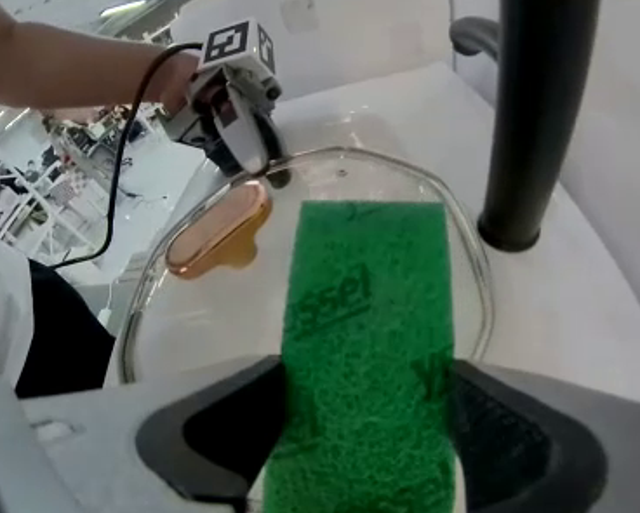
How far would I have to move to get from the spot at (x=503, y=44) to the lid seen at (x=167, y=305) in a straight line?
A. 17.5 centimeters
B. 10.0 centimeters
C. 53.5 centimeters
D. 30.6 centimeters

D.

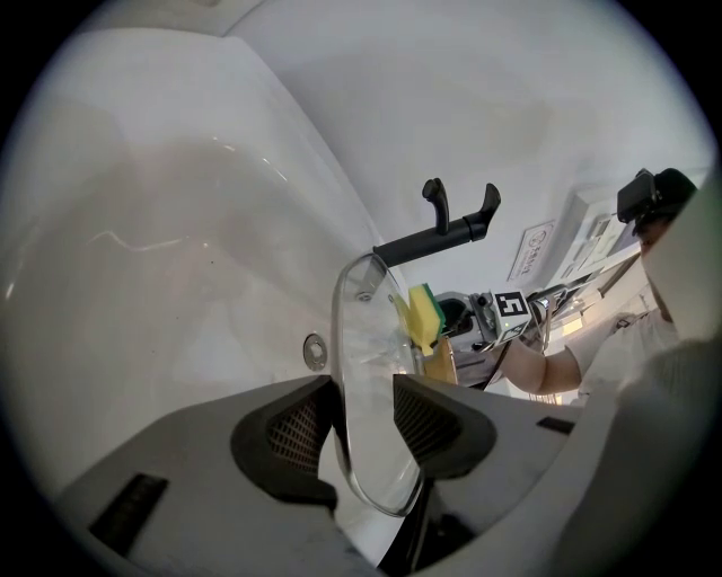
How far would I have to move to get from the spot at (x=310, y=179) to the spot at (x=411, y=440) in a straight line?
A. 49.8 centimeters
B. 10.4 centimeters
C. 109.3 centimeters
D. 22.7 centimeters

D.

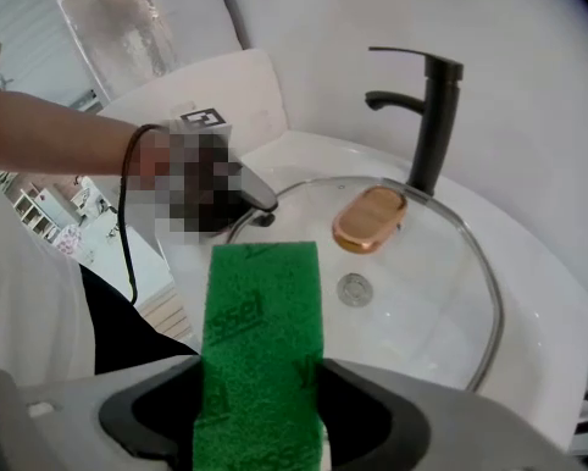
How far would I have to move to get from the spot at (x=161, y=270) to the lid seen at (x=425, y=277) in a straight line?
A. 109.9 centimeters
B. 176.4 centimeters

B.

